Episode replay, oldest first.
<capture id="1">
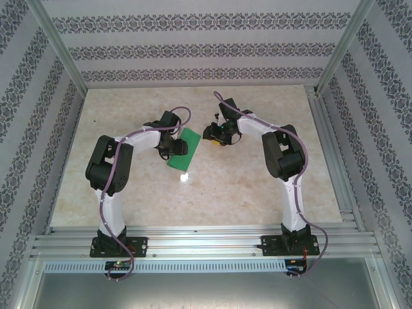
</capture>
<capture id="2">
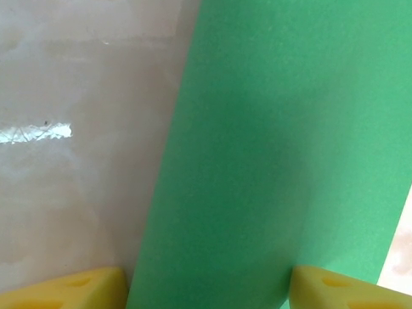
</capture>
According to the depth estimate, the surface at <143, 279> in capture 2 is 8.1 centimetres from the camera.
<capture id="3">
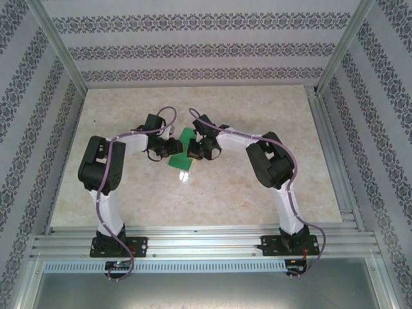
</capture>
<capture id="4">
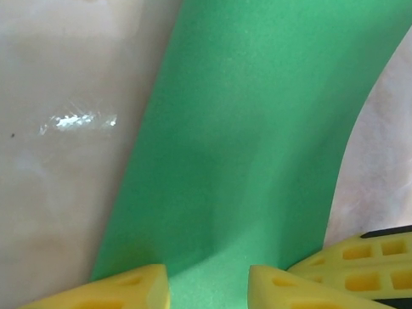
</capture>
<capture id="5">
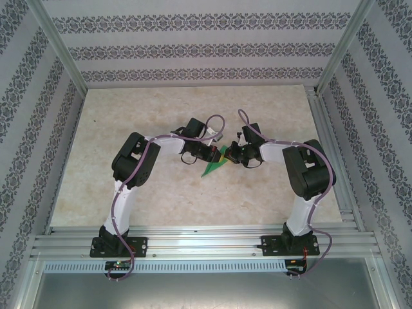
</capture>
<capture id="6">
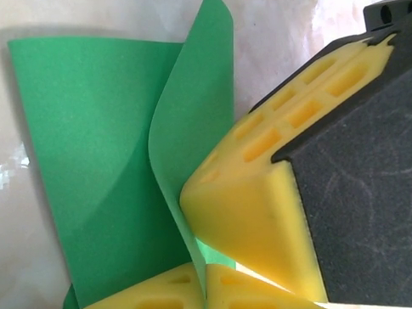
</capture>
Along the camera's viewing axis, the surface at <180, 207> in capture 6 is 9.1 centimetres out.
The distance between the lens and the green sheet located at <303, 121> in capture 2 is 8.0 centimetres.
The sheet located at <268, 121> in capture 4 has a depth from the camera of 10.5 centimetres.
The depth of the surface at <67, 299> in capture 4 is 7.0 centimetres.
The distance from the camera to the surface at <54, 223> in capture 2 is 8.5 centimetres.
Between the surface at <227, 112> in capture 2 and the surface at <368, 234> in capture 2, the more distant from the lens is the surface at <368, 234> in capture 2.
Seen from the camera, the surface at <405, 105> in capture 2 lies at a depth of 9.7 centimetres.
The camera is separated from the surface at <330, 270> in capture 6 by 6.4 centimetres.
